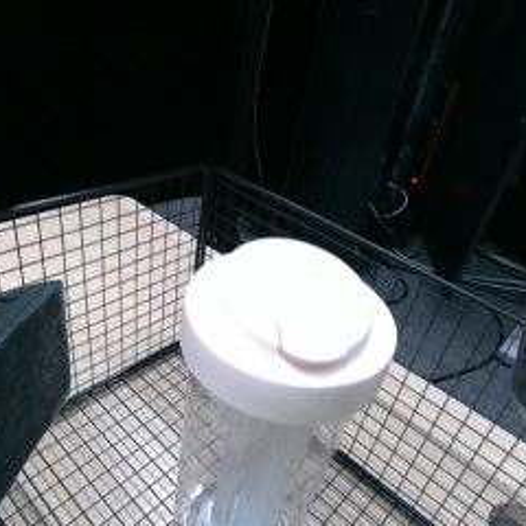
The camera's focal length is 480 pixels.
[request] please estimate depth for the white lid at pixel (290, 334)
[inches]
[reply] 6.3 in
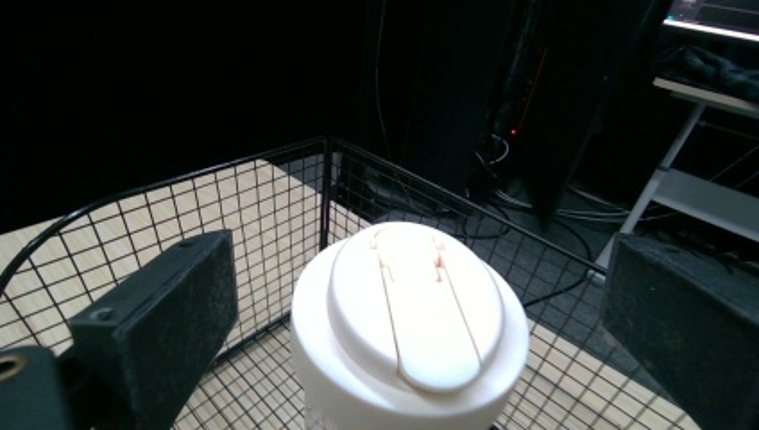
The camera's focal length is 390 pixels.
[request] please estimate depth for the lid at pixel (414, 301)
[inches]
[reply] 5.1 in
